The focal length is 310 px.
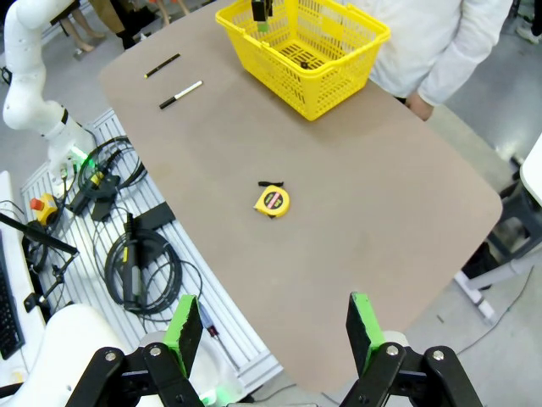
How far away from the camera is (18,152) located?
89.50 inches

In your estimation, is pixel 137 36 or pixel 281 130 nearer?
pixel 281 130

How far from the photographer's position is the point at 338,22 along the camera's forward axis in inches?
25.65

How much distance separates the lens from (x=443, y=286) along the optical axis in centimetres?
49.2

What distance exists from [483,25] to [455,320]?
1.342 meters

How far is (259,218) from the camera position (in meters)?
0.639

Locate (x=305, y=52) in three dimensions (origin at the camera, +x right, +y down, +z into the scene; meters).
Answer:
(0.111, -0.451, 0.782)

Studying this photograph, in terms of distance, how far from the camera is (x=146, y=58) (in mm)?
990

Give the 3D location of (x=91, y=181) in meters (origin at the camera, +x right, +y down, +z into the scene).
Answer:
(-0.586, -0.105, 0.923)

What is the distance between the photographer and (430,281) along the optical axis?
503 millimetres

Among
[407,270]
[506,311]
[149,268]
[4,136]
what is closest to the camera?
[407,270]

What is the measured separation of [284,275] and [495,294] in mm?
1399

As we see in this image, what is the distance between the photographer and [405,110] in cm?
64.8

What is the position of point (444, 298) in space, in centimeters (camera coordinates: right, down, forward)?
(90.4, 42.9, 134.7)

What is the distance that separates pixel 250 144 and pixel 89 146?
657 millimetres

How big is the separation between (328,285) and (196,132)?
506 millimetres

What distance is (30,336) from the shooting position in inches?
29.08

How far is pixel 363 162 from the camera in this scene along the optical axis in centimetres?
62.7

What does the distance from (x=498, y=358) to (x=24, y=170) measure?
362.8 cm

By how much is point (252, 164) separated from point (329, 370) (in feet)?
1.511

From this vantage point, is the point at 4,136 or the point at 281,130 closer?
the point at 281,130

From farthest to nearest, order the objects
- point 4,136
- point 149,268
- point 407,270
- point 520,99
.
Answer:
point 4,136, point 520,99, point 149,268, point 407,270

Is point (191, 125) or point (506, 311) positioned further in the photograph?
point (506, 311)
